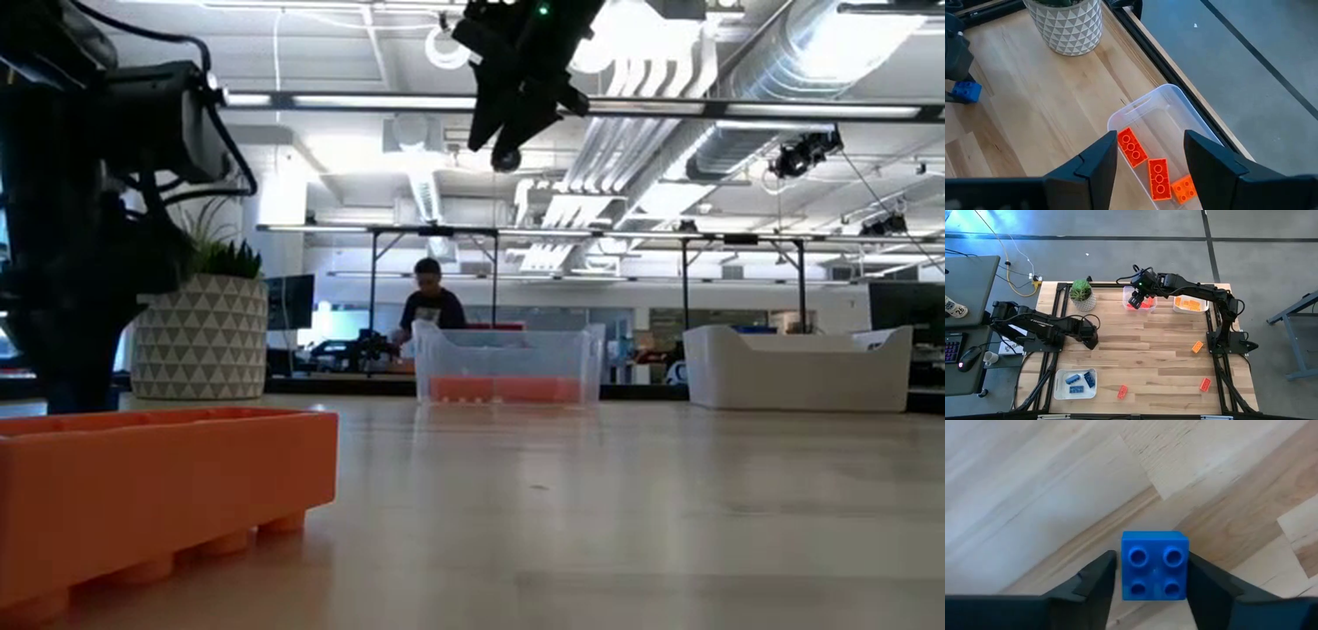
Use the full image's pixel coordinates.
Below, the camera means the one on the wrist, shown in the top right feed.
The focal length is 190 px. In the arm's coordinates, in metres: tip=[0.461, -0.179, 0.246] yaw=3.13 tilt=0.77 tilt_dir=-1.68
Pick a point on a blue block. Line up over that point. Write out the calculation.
Blue block: at (966, 92)
Going straight down, the gripper lands at: (1127, 171)
Gap right in the picture ≈ -0.277 m
Gap up in the picture ≈ 0.119 m
Picture right, in the arm's axes = (cos(yaw), sin(yaw)) = (cos(3.13), sin(3.13)) = (-1.000, 0.012)
Picture up, in the arm's axes = (-sin(yaw), cos(yaw)) = (-0.012, -1.000)
Move = gap right × picture right + gap up × picture up = -0.277 × (-1.000, 0.012) + 0.119 × (-0.012, -1.000) = (0.276, -0.122) m
Target = tip + move = (0.461, -0.179) + (0.276, -0.122) = (0.737, -0.301) m
Distance to move = √(0.276² + (-0.122)²) = 0.302 m
Already lined up (within 0.02 m)? 0.302 ≥ 0.02, so no
